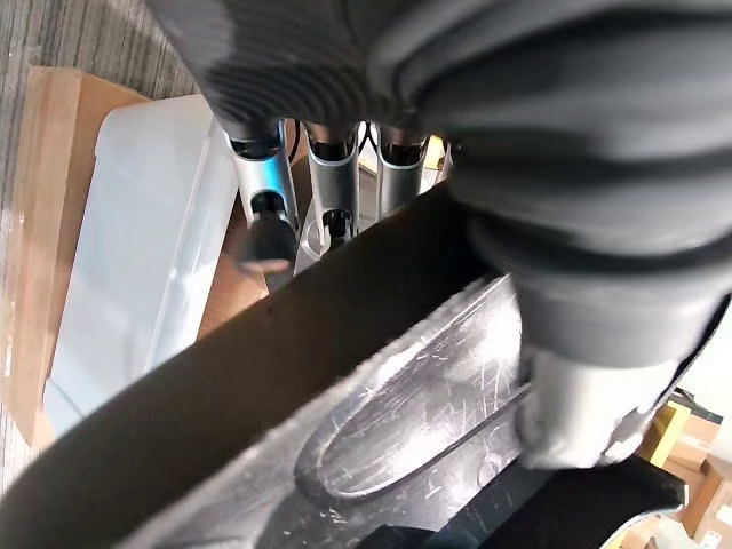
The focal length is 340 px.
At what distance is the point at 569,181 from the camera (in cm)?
4.9

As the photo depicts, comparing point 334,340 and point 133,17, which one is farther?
point 133,17

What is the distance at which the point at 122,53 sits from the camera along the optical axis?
565 mm

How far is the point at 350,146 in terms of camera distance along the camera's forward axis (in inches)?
4.92

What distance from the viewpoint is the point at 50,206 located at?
43.1 centimetres

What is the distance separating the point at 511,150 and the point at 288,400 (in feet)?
0.18

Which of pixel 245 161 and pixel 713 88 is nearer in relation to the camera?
pixel 713 88

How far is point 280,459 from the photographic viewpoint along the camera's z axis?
0.208ft

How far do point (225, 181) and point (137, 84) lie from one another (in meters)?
0.54

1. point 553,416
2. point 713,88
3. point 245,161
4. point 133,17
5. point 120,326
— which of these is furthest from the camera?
point 133,17

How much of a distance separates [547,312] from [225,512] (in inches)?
2.66

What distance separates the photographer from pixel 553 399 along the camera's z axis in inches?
3.24

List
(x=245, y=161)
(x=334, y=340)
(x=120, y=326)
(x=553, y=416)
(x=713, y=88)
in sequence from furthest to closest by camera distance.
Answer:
(x=120, y=326)
(x=245, y=161)
(x=553, y=416)
(x=334, y=340)
(x=713, y=88)

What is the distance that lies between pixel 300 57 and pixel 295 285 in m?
0.04

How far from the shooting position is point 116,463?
5.7cm

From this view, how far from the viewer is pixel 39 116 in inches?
16.76

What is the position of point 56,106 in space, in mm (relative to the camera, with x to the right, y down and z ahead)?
(-385, -217, 407)

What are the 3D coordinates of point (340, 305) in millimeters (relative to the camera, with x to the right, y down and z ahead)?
(-7, 4, 70)

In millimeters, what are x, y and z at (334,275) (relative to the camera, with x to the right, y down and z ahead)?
(-9, -2, 72)

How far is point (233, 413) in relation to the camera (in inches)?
2.35

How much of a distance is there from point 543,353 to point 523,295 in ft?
0.05

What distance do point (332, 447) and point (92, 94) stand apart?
0.53 meters

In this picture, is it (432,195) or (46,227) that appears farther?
(46,227)
